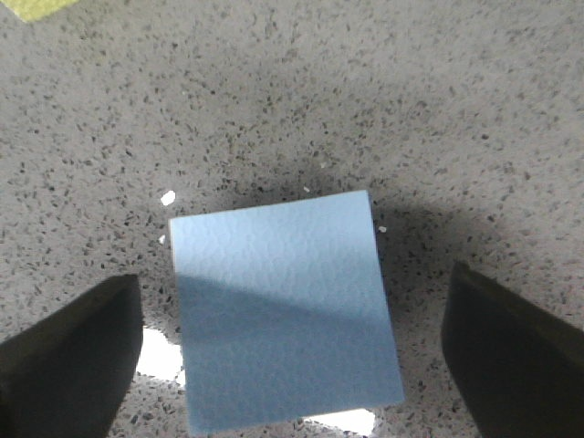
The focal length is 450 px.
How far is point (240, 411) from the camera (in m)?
0.123
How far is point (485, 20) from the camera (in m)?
0.207
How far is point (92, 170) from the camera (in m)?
0.192
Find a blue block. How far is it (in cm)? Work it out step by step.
Location: (288, 338)
Endpoints: (263, 206), (297, 416)
Size in pixels = √((297 − 263)² + (416 − 206)²) = 213 px
True size ≈ 5.8 cm
Depth = focal length × true size / size in pixels = 450 × 5.8 / 213 = 12.3 cm
